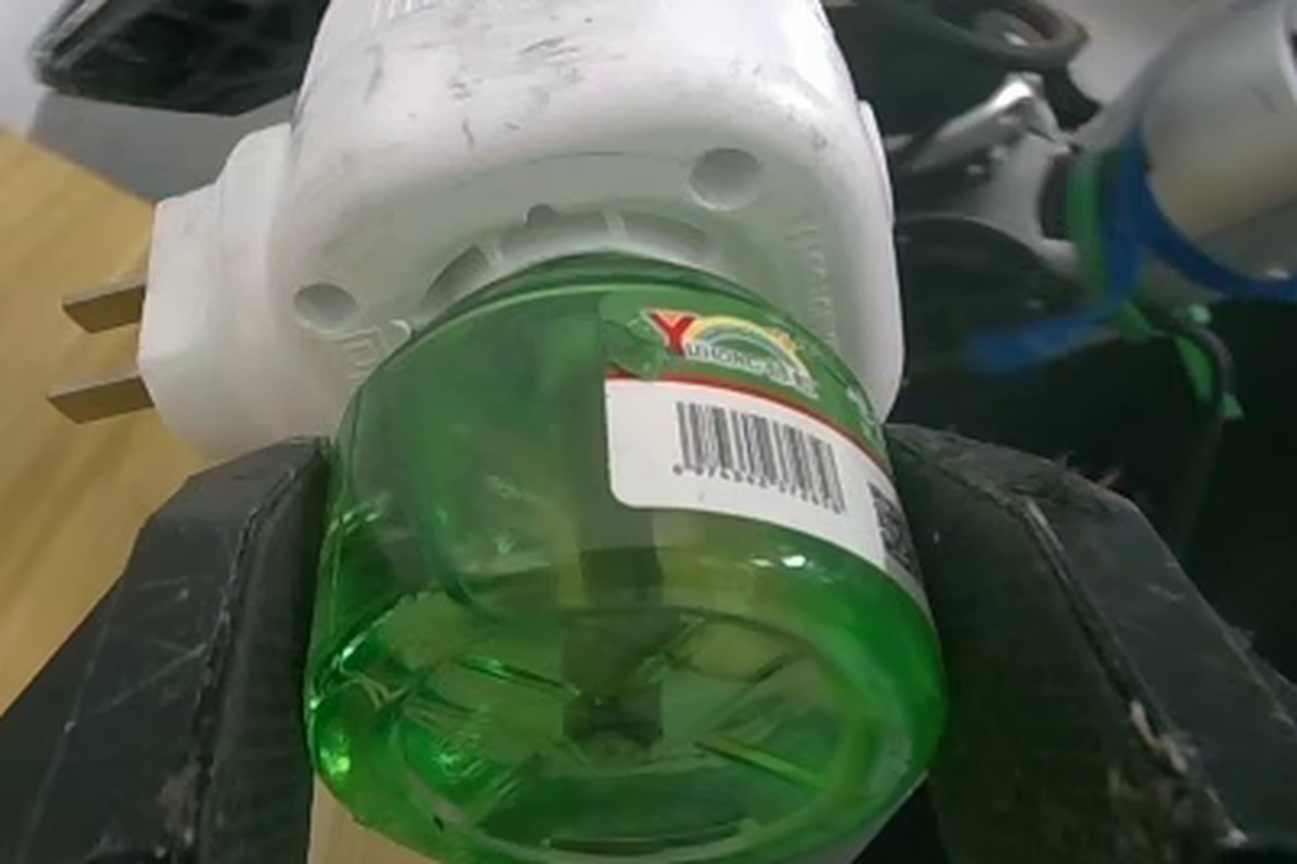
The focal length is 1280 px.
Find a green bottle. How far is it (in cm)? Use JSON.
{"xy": [625, 600], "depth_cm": 7.2}
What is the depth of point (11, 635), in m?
0.357
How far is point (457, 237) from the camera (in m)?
0.101
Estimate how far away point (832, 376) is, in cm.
8.9
